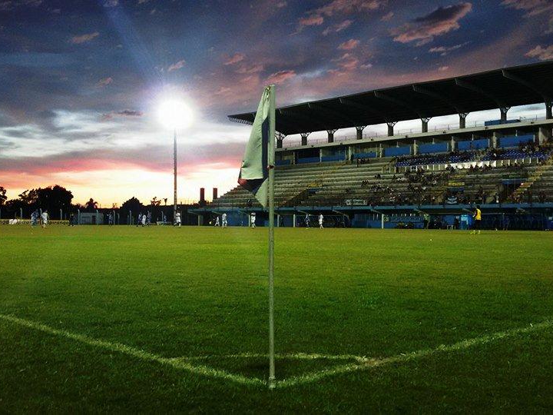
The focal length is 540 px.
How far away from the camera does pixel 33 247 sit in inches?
863

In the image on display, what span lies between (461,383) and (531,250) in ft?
60.9

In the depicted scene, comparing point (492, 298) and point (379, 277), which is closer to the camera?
point (492, 298)

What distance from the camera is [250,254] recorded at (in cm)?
1887

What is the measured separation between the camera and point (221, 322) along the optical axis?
6.95 m

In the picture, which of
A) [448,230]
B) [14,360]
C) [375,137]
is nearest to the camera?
[14,360]

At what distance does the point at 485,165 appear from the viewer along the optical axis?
201 feet

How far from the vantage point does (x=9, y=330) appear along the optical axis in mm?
6498

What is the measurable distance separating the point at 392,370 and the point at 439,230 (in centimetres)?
4592

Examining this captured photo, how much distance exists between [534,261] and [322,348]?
12.5 meters

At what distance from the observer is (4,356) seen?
17.5 feet

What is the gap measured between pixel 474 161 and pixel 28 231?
155 ft

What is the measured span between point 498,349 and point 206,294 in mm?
5107

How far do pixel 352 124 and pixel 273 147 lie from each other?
74.2 metres

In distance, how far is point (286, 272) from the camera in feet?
42.9

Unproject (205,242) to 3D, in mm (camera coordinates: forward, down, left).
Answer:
(27204, 1758, 3573)

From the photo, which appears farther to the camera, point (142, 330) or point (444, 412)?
point (142, 330)

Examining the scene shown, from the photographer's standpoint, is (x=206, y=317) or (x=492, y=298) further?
(x=492, y=298)

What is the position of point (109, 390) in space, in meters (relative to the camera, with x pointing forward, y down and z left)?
(4.33, 1.47, 1.34)

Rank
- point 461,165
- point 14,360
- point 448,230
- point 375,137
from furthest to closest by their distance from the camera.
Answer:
1. point 375,137
2. point 461,165
3. point 448,230
4. point 14,360

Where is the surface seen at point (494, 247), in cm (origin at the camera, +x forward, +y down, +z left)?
(2302, 168, -925)

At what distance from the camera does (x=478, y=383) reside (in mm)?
4527

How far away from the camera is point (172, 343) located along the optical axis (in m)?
5.85
